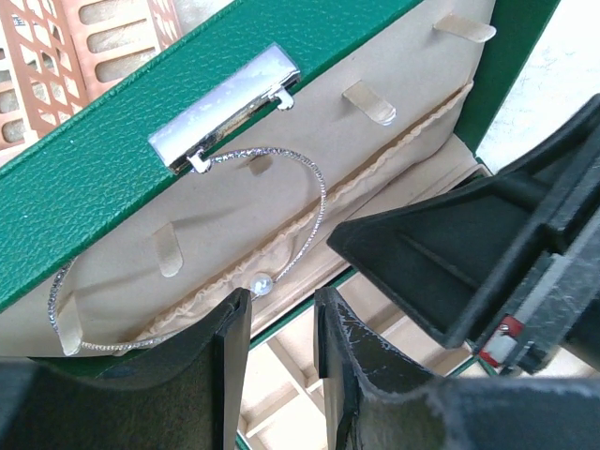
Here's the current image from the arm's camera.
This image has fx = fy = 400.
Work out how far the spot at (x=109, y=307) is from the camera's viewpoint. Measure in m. 0.147
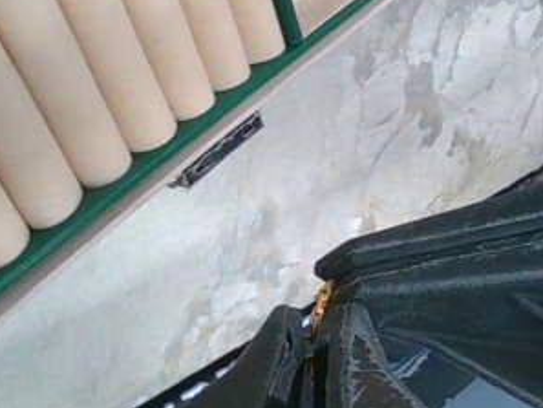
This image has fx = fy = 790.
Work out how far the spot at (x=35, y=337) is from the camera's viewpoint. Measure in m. 0.273
